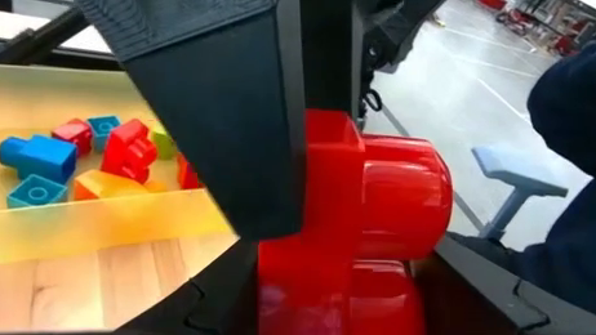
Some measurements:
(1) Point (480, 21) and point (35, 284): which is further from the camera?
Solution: point (480, 21)
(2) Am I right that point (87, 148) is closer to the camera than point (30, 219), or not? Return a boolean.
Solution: false
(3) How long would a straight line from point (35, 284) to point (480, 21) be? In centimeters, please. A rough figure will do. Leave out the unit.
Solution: 593
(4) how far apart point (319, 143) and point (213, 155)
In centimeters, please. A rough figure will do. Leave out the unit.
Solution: 2
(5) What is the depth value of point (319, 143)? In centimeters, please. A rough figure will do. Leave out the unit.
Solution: 7
